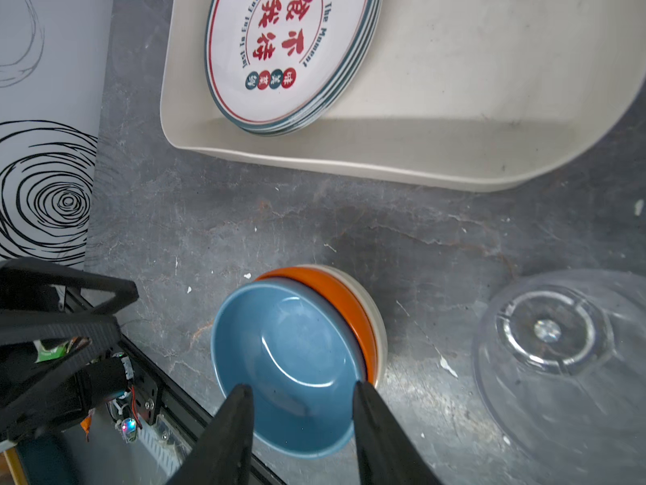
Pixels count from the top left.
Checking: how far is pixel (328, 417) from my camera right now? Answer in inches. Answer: I'd say 7.5 in.
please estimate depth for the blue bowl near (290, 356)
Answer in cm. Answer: Around 21.5 cm.
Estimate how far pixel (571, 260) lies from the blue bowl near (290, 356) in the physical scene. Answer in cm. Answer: Best guess: 20.3 cm.
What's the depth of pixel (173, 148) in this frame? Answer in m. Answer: Its depth is about 0.401 m.
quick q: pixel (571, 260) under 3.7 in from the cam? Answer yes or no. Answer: No.
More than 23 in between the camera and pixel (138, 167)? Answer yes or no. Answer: No.
